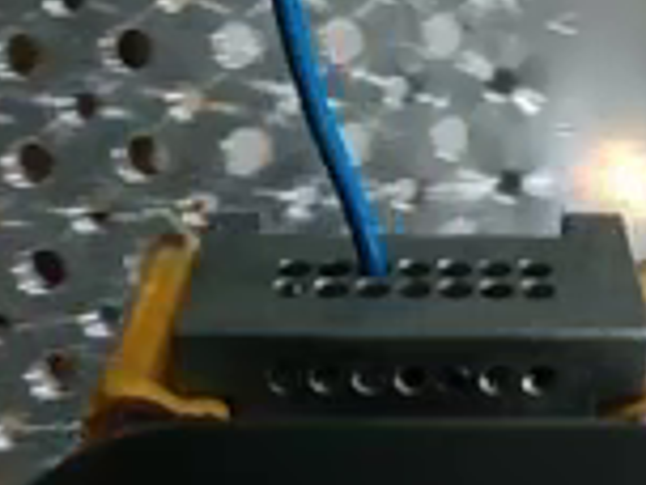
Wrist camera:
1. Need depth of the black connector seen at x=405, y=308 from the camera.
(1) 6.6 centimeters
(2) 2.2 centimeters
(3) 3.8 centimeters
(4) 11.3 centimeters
4
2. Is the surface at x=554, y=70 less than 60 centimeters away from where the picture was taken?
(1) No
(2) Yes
2
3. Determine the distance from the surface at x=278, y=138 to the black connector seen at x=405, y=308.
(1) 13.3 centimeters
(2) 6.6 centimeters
1
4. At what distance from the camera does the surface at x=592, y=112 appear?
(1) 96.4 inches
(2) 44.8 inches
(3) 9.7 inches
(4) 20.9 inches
3
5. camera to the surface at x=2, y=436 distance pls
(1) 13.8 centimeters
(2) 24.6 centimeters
2
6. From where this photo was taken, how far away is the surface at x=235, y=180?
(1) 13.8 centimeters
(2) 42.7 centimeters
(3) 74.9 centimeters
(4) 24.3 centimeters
4
